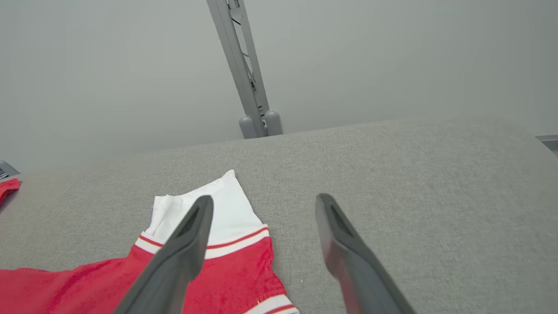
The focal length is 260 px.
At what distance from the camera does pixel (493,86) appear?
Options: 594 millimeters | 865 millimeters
594 millimeters
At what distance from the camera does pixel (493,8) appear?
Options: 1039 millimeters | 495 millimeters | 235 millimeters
495 millimeters
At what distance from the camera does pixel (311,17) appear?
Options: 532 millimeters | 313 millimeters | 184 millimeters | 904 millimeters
532 millimeters
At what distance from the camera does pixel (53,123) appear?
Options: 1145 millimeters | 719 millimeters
719 millimeters
